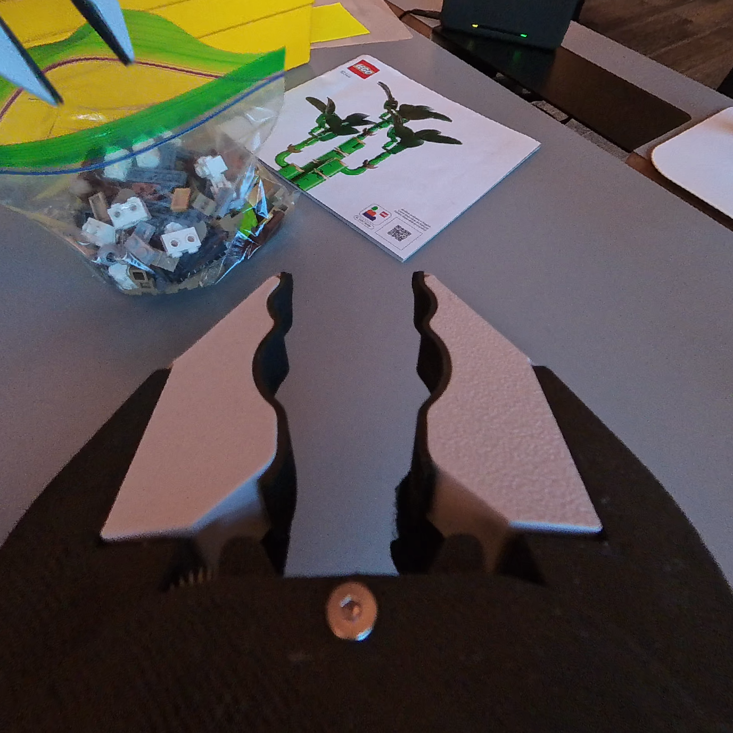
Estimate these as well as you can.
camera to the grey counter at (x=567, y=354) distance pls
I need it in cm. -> Approx. 24.1 cm.
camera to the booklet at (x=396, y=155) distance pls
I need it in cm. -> Approx. 31.3 cm.
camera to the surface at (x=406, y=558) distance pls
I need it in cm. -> Approx. 19.0 cm.
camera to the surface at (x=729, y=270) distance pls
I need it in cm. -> Approx. 27.8 cm.
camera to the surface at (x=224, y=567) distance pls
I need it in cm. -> Approx. 6.1 cm.
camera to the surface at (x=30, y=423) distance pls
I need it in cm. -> Approx. 20.5 cm.
